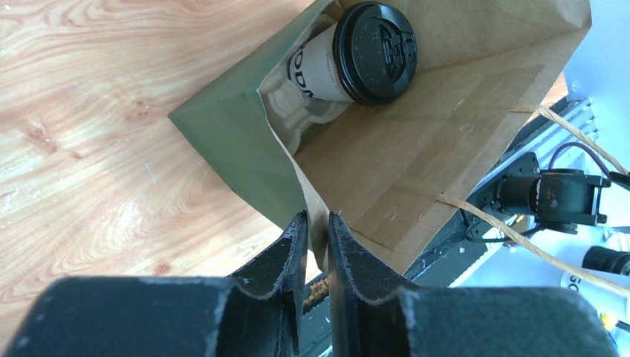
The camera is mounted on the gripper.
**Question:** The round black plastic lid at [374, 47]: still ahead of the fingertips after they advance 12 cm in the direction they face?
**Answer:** yes

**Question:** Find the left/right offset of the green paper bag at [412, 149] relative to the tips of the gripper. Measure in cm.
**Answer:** Something like 6.8 cm to the right.

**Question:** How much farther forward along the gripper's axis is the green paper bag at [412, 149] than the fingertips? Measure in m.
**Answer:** 0.085 m in the pointing direction.

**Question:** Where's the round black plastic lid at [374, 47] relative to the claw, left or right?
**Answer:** Pretty sure it's right.

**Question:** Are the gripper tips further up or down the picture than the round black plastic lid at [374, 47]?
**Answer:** In the picture, the gripper tips appear further down.

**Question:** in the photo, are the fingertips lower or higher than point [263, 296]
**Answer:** In the photo, the fingertips appear higher than point [263, 296].

